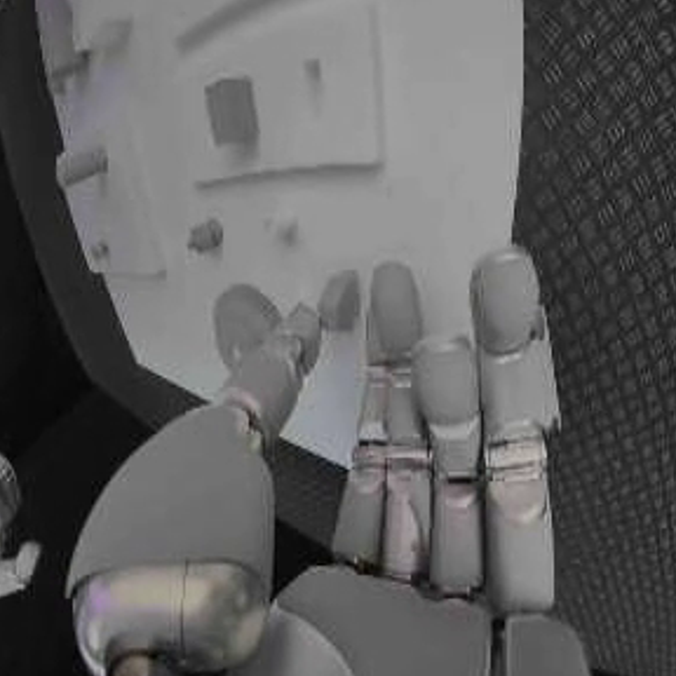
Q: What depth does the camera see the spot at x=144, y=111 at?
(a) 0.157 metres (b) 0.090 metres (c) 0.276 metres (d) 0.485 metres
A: (a)
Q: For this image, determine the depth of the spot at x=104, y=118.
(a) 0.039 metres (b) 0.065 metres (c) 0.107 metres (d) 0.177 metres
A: (d)
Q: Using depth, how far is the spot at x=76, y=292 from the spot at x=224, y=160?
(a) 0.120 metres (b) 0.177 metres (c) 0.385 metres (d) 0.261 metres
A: (c)
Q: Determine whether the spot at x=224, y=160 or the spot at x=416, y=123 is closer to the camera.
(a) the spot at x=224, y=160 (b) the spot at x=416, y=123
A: (b)
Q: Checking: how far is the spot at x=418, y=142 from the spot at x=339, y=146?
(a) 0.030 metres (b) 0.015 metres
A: (a)
